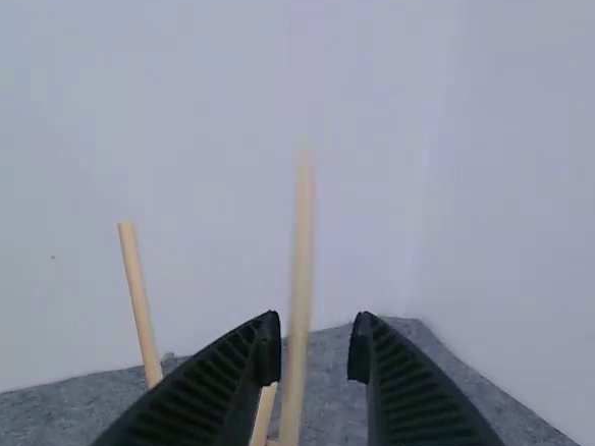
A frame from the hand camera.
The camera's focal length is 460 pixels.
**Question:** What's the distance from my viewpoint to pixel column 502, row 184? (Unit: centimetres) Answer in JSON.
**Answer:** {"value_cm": 47.0}

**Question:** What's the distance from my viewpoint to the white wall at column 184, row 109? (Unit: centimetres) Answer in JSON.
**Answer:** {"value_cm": 41.5}

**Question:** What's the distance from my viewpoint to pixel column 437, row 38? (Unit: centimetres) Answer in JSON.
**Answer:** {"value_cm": 50.1}

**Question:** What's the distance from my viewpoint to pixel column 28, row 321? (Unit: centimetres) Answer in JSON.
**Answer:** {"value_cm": 42.0}

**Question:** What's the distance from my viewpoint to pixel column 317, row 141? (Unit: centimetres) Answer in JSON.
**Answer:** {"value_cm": 48.4}

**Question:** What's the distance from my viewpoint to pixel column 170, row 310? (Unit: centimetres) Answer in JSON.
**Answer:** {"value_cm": 47.6}

